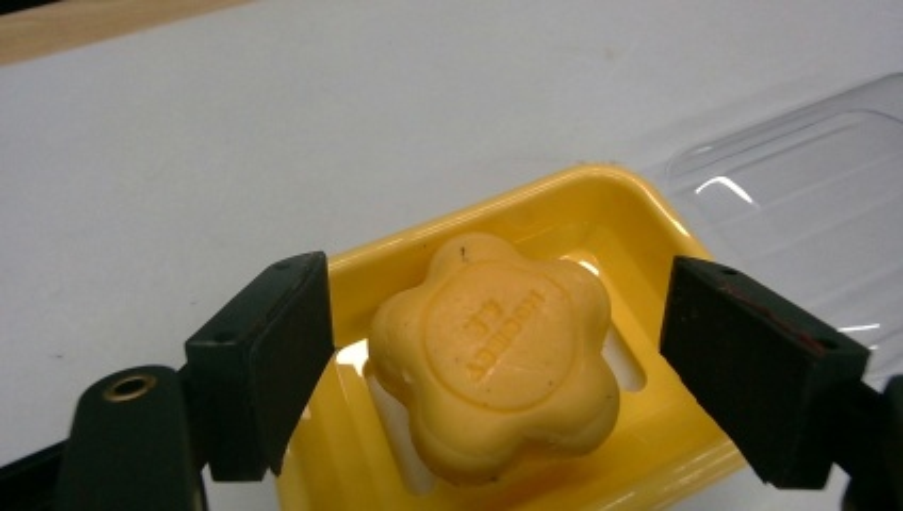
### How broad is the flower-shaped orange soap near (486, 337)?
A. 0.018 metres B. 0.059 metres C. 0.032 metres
B

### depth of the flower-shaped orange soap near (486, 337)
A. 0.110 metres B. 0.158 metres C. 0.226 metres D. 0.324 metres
A

